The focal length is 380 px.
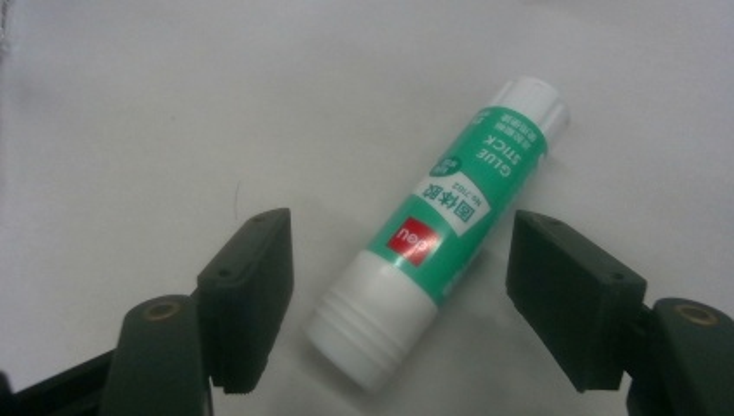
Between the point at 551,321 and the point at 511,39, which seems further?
the point at 511,39

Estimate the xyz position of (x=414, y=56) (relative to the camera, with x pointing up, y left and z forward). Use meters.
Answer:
(0.059, -0.019, 0.147)

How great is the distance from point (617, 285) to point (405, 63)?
11.2 cm

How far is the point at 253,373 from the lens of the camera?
68mm

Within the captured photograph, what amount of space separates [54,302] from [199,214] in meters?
0.051

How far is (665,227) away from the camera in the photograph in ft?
0.380

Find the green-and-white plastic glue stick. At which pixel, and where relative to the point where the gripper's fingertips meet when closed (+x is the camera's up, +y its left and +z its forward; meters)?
(442,229), offset (0.001, -0.010, -0.019)

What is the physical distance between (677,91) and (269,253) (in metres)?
0.153

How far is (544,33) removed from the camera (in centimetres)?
14.8

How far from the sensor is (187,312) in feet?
0.201

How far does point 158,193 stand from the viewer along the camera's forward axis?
0.427 feet

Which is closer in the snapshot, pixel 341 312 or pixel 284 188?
pixel 341 312

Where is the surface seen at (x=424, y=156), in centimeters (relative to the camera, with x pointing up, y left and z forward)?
(1.8, -2.0, 13.0)

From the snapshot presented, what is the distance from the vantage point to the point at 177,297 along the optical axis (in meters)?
0.065

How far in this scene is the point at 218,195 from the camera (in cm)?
12.9

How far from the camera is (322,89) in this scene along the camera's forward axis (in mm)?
144

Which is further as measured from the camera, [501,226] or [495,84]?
[495,84]

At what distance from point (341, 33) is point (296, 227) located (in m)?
0.085
